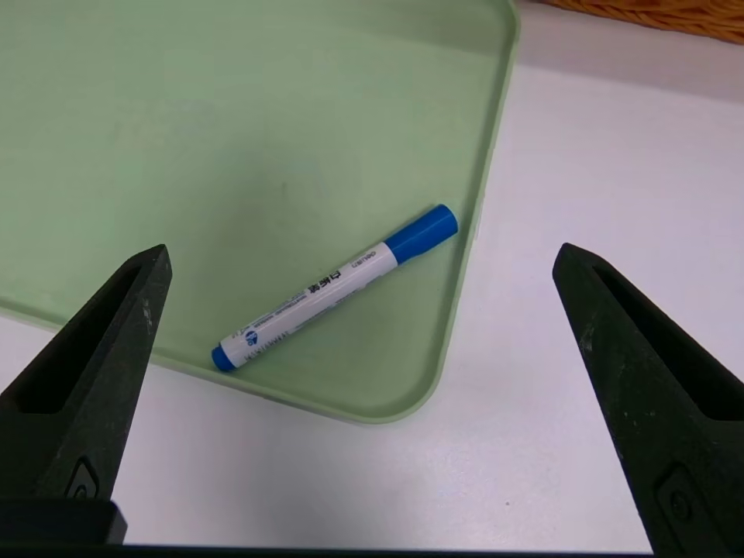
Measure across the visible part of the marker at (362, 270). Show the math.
True size ≈ 14.5 cm
Edges: (214, 363), (454, 214)
Size in the image = √((454 - 214)² + (363 - 214)²) = 282 px
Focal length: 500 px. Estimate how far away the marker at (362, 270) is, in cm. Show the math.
Distance = focal length · true size / size in the image = 500 · 14.5 / 282 = 25.7 cm
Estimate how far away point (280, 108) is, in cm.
30.4
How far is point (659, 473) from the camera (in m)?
0.079
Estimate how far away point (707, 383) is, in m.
0.079
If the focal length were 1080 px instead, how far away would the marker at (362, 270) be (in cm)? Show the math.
Distance = focal length · true size / size in the image = 1080 · 14.5 / 282 = 55.5 cm
